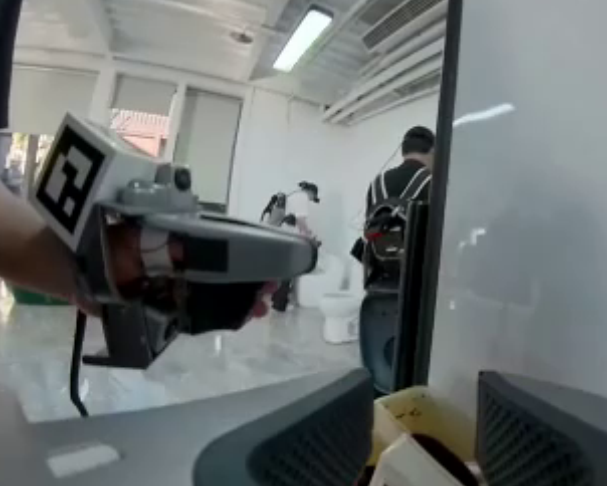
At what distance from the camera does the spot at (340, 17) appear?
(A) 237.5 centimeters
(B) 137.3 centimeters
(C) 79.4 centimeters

A

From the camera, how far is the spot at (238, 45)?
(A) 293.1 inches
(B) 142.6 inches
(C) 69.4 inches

B

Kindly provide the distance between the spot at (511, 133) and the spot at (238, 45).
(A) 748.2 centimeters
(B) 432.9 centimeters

B

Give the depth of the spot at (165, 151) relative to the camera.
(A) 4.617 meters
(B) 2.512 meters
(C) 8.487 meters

A

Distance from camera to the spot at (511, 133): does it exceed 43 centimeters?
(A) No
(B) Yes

A

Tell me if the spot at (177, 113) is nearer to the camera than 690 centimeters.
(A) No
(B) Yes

B

